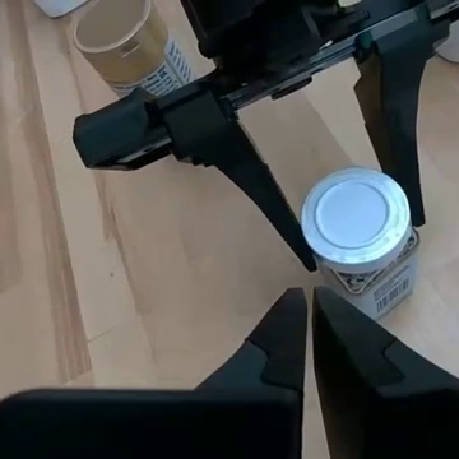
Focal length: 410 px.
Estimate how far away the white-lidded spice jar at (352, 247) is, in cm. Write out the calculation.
Actual span ≈ 4.0 cm
Opposite edges: (319, 263), (410, 221)
Span in the image = √((410 − 319)² + (263 − 221)²) = 100 px
Depth = focal length × actual span ÷ span in the image = 410 × 4.0 ÷ 100 = 16.4 cm
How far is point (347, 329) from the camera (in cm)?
7.8
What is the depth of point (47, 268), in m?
0.341
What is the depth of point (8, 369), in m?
0.312
